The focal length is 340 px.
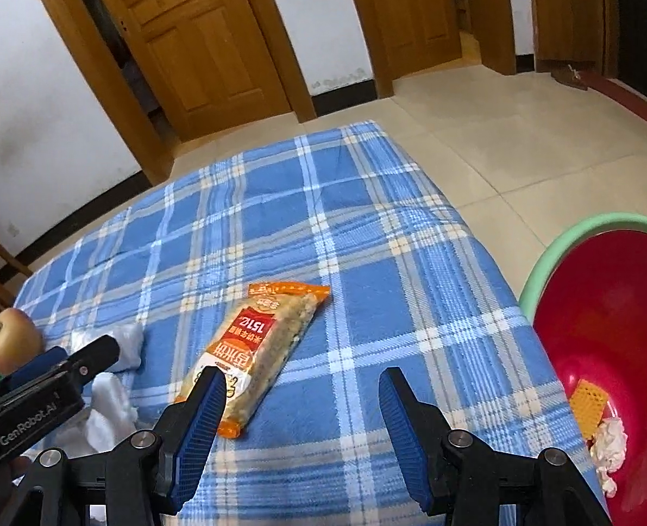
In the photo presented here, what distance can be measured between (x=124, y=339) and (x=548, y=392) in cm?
25.1

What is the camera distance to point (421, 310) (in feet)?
0.58

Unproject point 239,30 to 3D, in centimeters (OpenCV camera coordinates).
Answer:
(-41.7, -123.7, 142.4)

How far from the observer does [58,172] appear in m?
1.43

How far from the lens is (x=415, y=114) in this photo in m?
1.46

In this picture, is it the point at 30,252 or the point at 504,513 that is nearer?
the point at 504,513

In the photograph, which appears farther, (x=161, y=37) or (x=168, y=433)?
(x=161, y=37)

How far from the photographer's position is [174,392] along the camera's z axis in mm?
180

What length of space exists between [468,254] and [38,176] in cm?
216.8

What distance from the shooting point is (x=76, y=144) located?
136.6 cm

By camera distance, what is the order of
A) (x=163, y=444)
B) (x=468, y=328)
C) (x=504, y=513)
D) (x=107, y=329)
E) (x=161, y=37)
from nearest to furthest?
(x=163, y=444) < (x=504, y=513) < (x=468, y=328) < (x=107, y=329) < (x=161, y=37)

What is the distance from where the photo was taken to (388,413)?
0.10 meters

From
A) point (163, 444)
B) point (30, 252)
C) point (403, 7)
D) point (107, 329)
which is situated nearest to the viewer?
point (163, 444)

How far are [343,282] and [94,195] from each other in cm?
199.6

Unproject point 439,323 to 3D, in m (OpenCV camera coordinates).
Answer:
(0.062, 0.031, 0.169)

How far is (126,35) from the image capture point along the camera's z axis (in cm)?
137.7

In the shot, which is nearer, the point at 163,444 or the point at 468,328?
the point at 163,444

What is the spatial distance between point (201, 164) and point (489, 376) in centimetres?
181.2

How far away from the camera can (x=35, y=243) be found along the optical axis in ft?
5.43

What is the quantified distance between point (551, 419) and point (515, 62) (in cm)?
228.6

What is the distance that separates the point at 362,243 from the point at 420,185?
0.235ft

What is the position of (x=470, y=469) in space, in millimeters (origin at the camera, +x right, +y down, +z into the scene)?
(35, 47, 62)

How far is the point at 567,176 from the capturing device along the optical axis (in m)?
0.97
